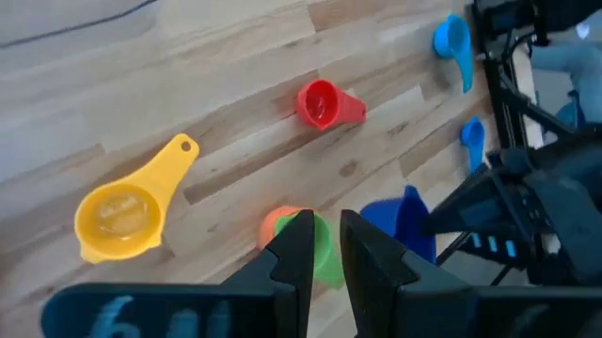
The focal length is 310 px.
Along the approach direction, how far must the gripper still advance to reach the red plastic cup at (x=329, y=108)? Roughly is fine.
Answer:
0.33 m
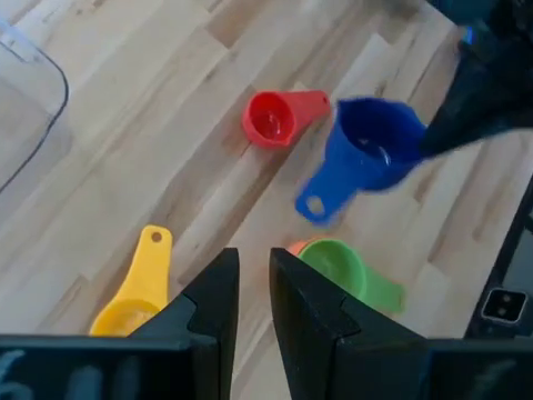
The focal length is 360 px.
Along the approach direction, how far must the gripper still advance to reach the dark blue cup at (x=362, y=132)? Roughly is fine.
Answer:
0.20 m
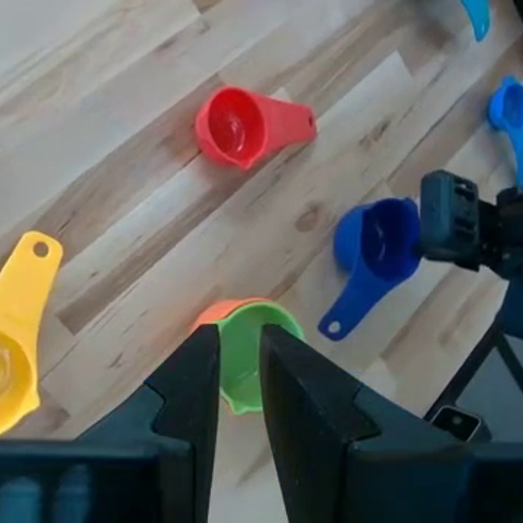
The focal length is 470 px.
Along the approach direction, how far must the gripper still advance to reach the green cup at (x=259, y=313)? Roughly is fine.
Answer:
0.23 m
